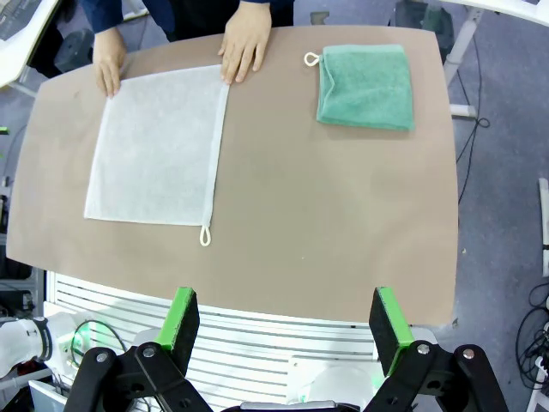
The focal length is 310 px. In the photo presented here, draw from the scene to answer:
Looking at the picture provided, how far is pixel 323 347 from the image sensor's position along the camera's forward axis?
62.8 centimetres

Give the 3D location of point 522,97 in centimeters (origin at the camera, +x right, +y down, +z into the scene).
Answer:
(139.3, -65.1, 126.5)

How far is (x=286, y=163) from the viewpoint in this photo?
56.0 cm

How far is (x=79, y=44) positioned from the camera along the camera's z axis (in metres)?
1.443

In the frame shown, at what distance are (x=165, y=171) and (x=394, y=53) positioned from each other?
51.6 cm

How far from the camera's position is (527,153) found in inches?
48.42

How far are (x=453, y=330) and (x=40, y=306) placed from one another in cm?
254.6

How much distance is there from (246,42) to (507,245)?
4.692ft

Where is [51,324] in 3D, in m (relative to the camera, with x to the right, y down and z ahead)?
(-0.637, 0.317, 0.675)

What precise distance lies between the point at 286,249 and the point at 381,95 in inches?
12.89

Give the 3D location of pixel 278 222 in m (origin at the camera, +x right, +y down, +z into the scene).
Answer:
(0.004, 0.018, 0.547)

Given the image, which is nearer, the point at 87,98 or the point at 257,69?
the point at 257,69

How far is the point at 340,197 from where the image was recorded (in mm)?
531

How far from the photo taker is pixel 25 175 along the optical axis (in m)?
0.730

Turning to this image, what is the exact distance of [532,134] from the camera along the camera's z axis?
123.2 cm

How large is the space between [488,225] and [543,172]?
1.600 feet

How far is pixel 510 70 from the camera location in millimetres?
1296

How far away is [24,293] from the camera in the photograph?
5.158 feet

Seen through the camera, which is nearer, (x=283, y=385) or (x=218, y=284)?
(x=218, y=284)

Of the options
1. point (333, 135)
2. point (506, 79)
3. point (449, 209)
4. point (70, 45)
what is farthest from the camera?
point (70, 45)

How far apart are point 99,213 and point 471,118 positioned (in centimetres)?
163.9

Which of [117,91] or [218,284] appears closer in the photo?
[218,284]

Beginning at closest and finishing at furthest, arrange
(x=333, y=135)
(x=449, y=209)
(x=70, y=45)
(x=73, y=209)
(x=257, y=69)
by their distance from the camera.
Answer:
(x=449, y=209), (x=333, y=135), (x=257, y=69), (x=73, y=209), (x=70, y=45)
